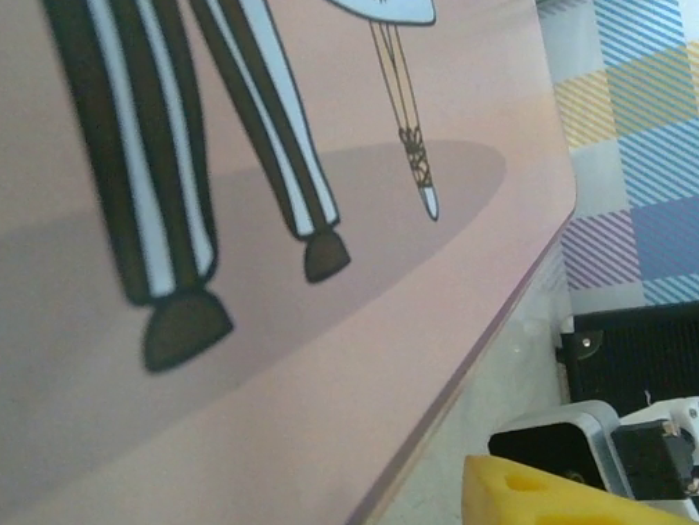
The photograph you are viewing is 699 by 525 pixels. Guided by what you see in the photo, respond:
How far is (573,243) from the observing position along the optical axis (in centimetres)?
67.1

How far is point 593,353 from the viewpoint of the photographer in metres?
0.467

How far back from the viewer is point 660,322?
442 mm

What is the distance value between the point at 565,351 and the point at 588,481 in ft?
1.096

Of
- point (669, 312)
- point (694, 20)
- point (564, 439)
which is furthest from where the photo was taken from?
point (694, 20)

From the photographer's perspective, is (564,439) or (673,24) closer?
(564,439)

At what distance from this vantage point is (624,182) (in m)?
0.643

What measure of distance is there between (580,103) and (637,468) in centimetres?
60.6

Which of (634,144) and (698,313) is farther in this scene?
(634,144)

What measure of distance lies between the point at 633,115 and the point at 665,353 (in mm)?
335

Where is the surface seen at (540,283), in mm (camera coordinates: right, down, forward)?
(174, 19, 487)

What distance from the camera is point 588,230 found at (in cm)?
66.2

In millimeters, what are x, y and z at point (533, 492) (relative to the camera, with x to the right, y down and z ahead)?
(25, 32, 73)

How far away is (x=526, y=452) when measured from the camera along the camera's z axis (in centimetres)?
18.2

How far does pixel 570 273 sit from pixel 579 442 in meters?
0.545

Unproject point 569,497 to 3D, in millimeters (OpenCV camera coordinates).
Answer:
(30, 32, 70)

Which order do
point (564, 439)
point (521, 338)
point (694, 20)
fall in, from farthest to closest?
point (694, 20), point (521, 338), point (564, 439)

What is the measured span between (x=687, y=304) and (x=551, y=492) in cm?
44.6

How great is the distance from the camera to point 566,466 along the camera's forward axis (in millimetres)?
172

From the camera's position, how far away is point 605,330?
0.462 metres

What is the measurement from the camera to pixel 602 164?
65.7 centimetres

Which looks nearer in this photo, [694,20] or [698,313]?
[698,313]

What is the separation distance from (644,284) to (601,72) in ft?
0.874
